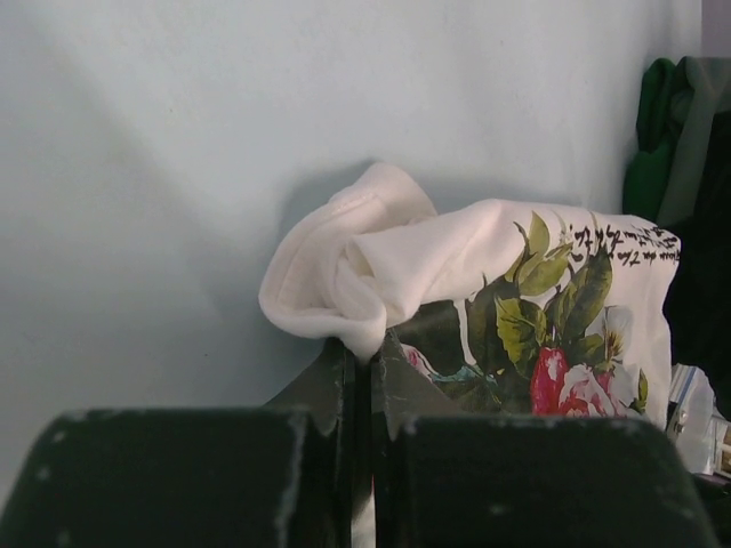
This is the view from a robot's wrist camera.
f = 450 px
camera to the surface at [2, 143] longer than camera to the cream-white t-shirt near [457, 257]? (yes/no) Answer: no
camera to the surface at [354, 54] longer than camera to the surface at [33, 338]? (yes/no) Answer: yes
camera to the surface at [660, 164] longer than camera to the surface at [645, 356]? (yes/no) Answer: yes
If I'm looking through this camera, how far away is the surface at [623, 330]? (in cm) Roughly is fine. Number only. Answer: 21
